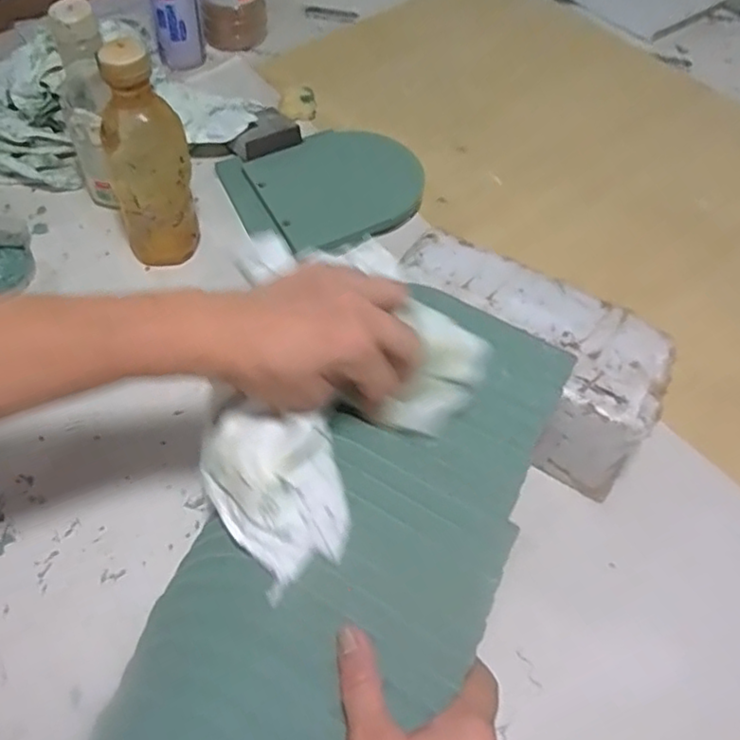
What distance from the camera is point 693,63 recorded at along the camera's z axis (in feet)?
3.03

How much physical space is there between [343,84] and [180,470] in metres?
0.54

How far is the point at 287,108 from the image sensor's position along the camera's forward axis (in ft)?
2.50

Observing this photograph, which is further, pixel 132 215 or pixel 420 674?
pixel 132 215

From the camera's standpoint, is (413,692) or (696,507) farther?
(696,507)

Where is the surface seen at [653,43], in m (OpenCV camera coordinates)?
(0.367, -0.437, 0.937)

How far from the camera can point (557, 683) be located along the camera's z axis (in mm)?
463

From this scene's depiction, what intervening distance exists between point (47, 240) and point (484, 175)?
49.2cm

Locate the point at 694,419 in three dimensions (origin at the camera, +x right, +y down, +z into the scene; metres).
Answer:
(0.262, 0.041, 0.588)

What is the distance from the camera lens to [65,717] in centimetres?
40.6

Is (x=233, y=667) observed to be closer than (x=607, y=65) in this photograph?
Yes

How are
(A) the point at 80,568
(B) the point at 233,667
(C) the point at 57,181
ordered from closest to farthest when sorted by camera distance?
(B) the point at 233,667 → (A) the point at 80,568 → (C) the point at 57,181

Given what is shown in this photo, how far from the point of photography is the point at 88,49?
548mm

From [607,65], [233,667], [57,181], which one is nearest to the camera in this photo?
[233,667]

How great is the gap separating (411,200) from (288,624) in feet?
1.58

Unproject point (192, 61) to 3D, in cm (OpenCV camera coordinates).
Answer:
(-24.8, -42.6, 85.8)

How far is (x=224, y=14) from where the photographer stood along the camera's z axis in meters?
0.84

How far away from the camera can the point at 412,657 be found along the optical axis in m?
0.34

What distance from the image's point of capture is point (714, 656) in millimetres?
486

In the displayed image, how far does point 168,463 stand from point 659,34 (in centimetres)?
87.9

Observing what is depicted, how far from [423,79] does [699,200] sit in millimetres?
341

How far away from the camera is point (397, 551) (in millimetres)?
372

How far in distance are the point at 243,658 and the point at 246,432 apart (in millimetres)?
125
